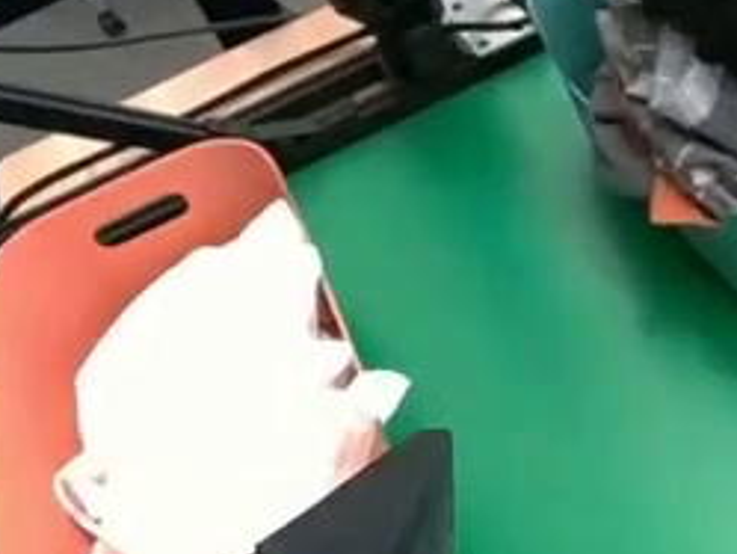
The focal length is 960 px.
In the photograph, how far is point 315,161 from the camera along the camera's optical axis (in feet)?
2.48

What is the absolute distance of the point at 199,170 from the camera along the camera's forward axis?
61.4 centimetres

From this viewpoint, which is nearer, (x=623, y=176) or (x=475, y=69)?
(x=623, y=176)

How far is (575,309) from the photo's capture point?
1.929 ft

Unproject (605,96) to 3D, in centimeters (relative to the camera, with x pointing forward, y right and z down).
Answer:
(52.0, 13.2, -10.0)

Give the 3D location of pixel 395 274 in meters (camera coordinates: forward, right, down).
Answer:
(0.658, 0.021, -0.002)

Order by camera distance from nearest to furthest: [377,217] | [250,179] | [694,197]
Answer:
1. [694,197]
2. [250,179]
3. [377,217]

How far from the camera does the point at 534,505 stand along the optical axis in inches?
20.38

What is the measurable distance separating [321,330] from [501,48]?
11.77 inches

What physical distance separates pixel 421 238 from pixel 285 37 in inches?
11.01

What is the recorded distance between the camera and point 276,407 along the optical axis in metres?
0.51

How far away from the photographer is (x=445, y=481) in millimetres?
94

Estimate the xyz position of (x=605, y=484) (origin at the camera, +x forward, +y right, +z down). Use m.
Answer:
(0.511, 0.130, 0.114)

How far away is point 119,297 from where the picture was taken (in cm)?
64.2

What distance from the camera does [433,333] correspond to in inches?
24.28

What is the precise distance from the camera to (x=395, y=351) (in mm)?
619

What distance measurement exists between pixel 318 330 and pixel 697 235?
22.2 cm

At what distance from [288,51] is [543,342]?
383 millimetres

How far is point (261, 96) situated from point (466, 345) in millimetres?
314

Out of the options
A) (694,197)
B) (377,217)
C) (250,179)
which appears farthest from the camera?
(377,217)

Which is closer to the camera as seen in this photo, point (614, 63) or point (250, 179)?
point (614, 63)

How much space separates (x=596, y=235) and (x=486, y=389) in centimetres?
13.0

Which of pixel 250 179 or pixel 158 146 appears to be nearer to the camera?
pixel 250 179
